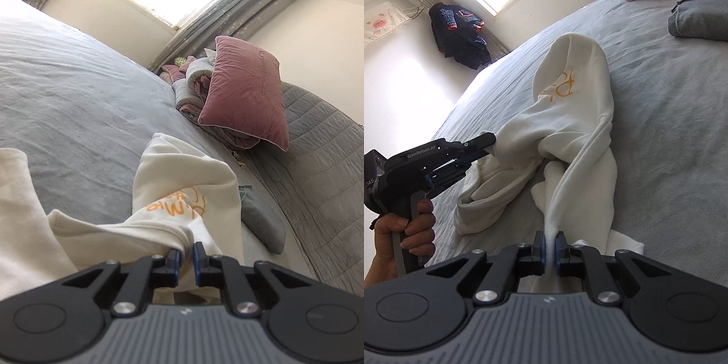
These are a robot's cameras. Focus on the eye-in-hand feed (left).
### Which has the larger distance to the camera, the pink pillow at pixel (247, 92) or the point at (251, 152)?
The point at (251, 152)

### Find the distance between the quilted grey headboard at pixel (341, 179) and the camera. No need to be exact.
Around 74 cm

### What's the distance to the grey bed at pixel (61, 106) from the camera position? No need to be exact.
Around 31 cm

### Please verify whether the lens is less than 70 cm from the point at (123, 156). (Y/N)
Y

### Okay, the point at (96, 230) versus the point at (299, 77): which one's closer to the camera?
The point at (96, 230)

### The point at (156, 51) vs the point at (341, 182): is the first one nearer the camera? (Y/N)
N

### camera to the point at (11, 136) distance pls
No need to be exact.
Around 19 cm

